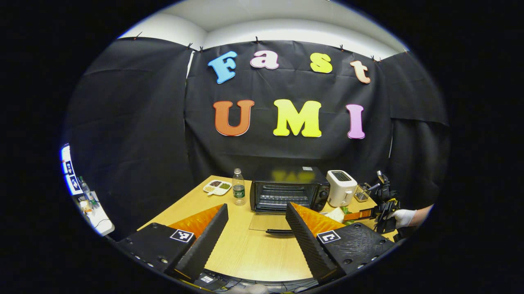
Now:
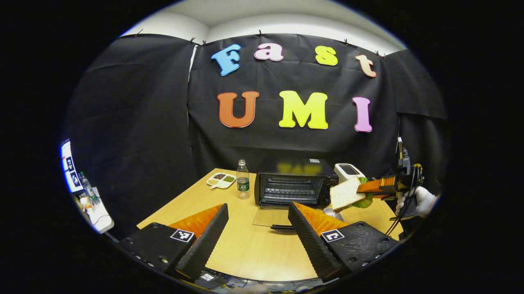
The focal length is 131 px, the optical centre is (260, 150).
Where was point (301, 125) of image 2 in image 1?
[295, 133]
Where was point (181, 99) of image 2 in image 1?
[178, 106]
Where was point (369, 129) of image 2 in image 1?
[362, 136]
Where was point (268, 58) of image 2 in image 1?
[263, 66]
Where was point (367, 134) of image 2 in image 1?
[360, 141]
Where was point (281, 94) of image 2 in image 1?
[276, 102]
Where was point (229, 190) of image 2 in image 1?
[226, 196]
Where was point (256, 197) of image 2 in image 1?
[252, 203]
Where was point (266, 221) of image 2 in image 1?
[261, 226]
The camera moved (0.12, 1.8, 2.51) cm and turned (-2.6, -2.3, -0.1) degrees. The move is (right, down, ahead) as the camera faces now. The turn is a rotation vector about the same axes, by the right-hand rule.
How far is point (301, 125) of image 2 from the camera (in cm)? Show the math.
In image 1: (295, 133)
Lens distortion: small
With the camera's turn undone = (295, 133) rotated by (2.6, 2.3, 0.1) degrees = (301, 127)
Disparity in y = 127 - 125 = 2 px, too small to triangulate
Depth ≈ 79.6 cm
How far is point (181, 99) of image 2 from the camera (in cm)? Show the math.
In image 1: (178, 106)
Lens distortion: too large to triangulate
Depth ≈ 74.5 cm
